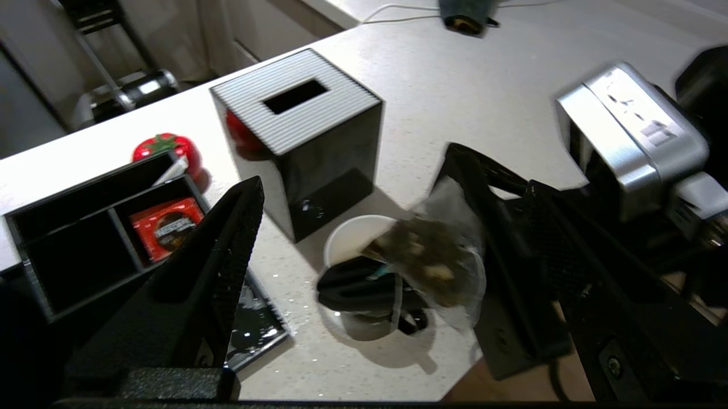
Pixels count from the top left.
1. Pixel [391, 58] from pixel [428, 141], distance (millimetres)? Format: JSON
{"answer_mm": 223}
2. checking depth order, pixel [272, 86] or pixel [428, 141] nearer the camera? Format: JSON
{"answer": "pixel [272, 86]"}
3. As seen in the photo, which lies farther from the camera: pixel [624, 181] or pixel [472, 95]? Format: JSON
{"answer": "pixel [472, 95]"}
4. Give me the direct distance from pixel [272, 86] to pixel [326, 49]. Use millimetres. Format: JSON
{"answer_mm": 362}
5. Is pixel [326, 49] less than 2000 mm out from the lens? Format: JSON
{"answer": true}
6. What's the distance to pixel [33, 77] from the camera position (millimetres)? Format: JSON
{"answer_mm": 1427}
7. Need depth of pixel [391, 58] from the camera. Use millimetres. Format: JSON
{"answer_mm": 699}
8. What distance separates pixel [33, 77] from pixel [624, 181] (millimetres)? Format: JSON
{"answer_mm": 1949}
